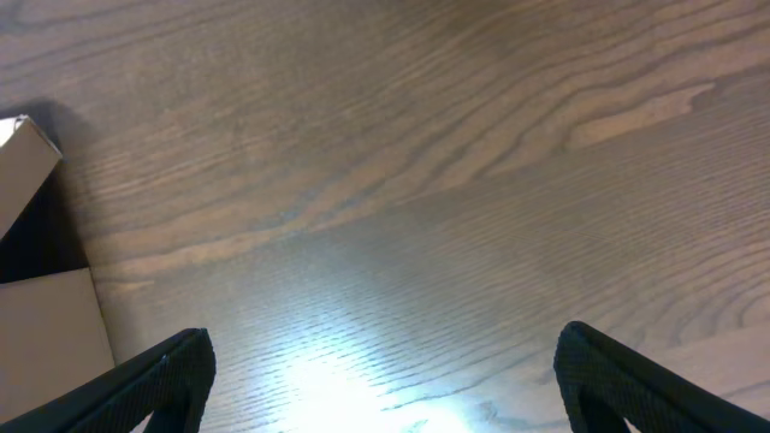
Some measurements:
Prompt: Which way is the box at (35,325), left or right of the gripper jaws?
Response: left

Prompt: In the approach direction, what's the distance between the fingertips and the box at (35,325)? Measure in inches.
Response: 5.6 in

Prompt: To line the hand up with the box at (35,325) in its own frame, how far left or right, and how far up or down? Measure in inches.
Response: 9.7 in to the left, 4.5 in down

